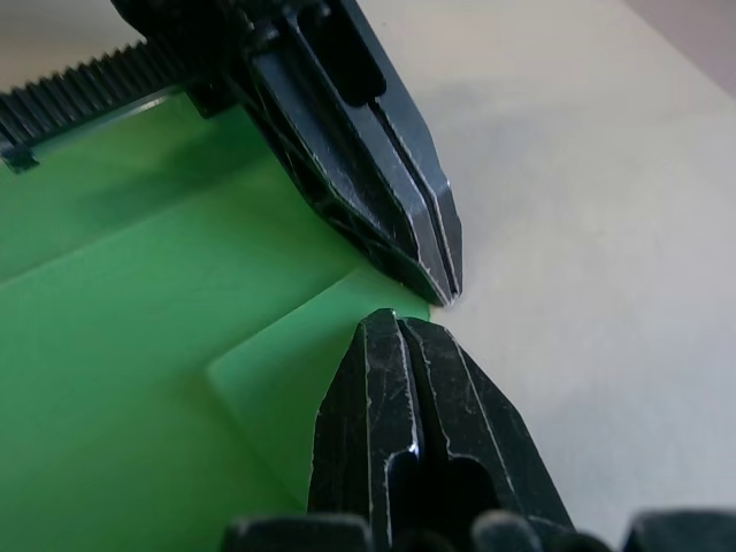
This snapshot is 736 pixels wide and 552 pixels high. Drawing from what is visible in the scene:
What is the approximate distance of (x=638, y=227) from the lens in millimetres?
140

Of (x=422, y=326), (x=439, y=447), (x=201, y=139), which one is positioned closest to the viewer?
(x=439, y=447)

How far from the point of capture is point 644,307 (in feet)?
0.412

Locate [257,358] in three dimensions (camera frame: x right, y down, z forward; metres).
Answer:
(-0.024, 0.018, 0.097)

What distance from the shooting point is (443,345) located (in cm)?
7.8

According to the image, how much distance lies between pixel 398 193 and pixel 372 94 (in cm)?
2.3

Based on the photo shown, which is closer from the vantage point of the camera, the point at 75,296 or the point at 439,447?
the point at 439,447

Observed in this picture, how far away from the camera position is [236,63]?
96 millimetres

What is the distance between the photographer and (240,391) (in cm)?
9.1

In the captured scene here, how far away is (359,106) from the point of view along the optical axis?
3.85 inches

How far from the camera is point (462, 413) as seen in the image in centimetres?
6.4

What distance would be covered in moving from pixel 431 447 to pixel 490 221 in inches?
3.38

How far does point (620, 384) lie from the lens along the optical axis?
112 mm

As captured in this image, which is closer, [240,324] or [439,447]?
[439,447]

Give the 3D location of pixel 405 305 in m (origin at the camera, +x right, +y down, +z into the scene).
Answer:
(0.009, 0.008, 0.113)

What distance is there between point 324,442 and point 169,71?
8.6cm

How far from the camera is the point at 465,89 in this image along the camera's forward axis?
160mm

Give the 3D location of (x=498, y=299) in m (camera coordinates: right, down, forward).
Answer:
(0.035, 0.007, 0.121)

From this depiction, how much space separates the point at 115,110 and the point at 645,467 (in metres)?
0.144

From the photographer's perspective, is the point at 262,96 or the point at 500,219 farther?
the point at 500,219

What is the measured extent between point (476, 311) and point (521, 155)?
6.2 centimetres

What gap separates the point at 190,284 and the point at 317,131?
0.150ft

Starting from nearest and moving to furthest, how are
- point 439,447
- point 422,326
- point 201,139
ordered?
point 439,447, point 422,326, point 201,139
